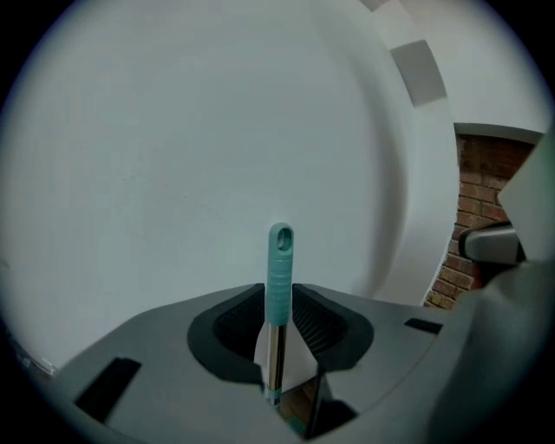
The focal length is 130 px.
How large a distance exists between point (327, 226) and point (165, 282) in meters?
0.166

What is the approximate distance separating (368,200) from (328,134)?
11.8 cm

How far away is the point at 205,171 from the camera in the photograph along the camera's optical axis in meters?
0.082

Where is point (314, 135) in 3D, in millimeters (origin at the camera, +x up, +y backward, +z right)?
(85, -114, 36)

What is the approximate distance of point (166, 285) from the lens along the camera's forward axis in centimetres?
8.1

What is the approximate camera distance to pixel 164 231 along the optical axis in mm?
76

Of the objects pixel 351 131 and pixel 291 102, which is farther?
pixel 351 131

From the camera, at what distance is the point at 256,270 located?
114 mm

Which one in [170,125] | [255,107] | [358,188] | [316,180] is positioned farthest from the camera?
[358,188]

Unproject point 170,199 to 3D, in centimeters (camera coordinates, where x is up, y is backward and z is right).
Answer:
(1.5, -7.4, -7.4)

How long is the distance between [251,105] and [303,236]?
128 mm

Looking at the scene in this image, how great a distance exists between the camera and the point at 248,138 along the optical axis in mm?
89

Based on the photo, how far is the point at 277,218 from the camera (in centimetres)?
11.5

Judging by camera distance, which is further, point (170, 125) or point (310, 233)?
point (310, 233)

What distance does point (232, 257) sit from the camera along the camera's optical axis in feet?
0.339

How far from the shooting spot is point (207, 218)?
89 millimetres

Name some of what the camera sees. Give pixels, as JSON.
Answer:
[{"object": "mop handle", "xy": [280, 259]}]

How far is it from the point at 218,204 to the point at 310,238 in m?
0.094
